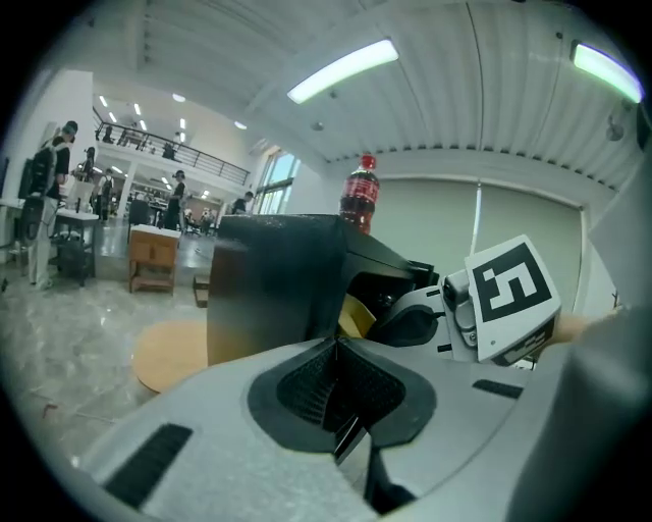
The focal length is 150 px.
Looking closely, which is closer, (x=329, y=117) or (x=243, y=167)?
(x=329, y=117)

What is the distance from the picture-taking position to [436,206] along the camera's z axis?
1.89m

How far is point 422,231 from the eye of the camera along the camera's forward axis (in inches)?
78.96

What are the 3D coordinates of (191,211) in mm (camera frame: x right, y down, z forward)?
(-6078, -2154, 5245)

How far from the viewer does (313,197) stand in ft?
10.84

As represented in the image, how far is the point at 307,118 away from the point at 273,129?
0.61 meters

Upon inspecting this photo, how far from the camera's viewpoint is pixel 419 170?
1928 millimetres

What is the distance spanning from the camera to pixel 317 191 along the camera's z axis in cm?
324.7

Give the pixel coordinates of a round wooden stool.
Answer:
[168,355]

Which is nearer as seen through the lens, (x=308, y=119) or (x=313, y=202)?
(x=308, y=119)

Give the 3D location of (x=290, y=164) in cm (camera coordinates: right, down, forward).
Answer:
(-131.7, -327.2, 467.2)

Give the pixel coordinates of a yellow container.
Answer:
(352, 318)

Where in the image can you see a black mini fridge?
[272, 285]

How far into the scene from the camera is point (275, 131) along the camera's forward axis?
6.628ft

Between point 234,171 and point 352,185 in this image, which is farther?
point 234,171

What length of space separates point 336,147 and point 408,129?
1.28 m

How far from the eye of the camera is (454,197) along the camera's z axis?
1726mm

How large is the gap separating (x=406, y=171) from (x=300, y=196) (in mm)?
2506

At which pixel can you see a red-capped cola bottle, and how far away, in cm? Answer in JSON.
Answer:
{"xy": [360, 197], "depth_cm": 22.3}

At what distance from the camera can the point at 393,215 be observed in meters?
2.31

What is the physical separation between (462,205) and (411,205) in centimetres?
74.3
